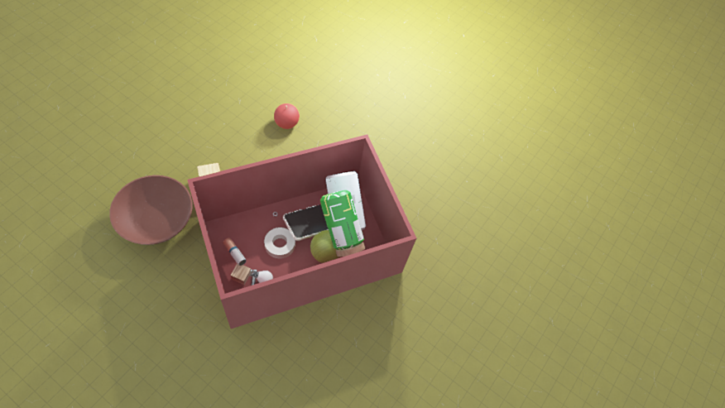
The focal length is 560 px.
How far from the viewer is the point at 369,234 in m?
1.253

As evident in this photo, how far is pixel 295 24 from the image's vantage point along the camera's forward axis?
5.125ft

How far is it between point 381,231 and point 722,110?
107.5 cm

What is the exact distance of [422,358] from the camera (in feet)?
3.700

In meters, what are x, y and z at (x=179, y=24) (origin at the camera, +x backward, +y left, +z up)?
(-1.516, 0.499, 0.489)

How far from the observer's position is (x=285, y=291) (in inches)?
41.52

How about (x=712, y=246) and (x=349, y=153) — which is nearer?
(x=349, y=153)

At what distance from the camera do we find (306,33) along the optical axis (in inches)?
60.99

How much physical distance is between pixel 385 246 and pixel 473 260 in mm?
289

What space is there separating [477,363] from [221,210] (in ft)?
2.070

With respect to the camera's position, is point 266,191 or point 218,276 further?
point 266,191

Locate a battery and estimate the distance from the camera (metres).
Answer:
(234, 252), 1.143 metres

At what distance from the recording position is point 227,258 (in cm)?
118.9

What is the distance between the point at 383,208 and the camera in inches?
46.89

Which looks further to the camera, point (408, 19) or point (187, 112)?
point (408, 19)

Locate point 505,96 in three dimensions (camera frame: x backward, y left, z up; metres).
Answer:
(-1.509, -0.387, 0.292)

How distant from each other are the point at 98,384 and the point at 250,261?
366 mm

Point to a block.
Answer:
[241, 274]

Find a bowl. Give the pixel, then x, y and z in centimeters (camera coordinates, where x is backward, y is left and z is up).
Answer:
(151,209), at (-122.6, 46.6, -1.3)

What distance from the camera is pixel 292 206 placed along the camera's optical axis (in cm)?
126.8
